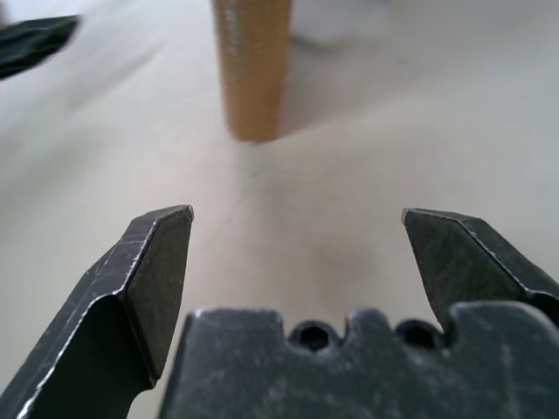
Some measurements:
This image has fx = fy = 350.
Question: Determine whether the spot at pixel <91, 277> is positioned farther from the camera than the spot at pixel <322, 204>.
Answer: No.

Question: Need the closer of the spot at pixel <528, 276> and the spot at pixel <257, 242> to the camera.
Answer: The spot at pixel <528, 276>.

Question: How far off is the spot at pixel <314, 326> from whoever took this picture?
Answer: ~2.2 inches.

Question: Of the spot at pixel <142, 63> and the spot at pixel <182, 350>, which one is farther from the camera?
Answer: The spot at pixel <142, 63>.

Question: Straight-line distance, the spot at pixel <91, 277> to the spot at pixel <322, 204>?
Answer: ~4.3 inches.

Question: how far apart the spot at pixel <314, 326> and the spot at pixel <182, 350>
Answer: ~0.8 inches.

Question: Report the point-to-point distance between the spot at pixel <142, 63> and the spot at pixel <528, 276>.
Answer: ~9.4 inches.

